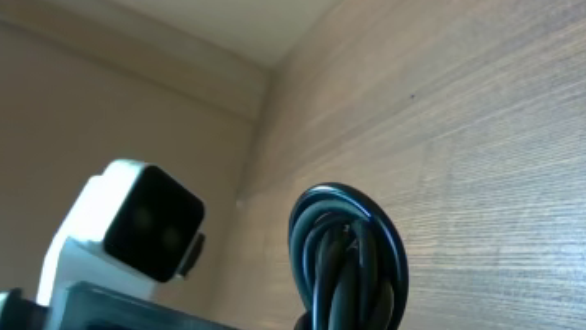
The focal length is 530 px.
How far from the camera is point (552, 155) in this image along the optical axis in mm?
293

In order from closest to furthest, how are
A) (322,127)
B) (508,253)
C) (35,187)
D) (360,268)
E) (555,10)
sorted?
1. (360,268)
2. (508,253)
3. (555,10)
4. (322,127)
5. (35,187)

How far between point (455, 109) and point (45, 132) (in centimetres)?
74.3

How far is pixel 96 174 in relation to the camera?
3.047ft

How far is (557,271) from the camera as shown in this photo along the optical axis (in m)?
0.263

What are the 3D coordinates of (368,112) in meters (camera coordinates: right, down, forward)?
(0.079, -0.054, 0.553)

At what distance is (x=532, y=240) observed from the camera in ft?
0.936

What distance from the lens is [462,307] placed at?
1.055 ft

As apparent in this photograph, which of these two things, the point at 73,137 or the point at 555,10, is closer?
the point at 555,10

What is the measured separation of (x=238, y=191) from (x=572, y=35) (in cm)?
73.3

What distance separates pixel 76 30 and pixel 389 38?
2.022 feet

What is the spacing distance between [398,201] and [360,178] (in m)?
0.089

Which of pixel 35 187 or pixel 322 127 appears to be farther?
pixel 35 187

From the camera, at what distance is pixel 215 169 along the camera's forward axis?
981 mm

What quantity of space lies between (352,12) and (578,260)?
52.3cm

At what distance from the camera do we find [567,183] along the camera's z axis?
0.276 meters

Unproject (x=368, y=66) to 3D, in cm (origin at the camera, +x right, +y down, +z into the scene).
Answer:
(8.5, -10.9, 59.3)

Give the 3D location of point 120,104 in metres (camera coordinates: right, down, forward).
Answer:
(-0.296, -0.104, 0.954)

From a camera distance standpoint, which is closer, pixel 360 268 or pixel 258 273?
pixel 360 268

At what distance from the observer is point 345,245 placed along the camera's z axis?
0.337 feet

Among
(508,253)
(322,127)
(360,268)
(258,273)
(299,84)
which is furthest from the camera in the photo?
(299,84)

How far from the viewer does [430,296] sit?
0.356m

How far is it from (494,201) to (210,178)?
0.705m
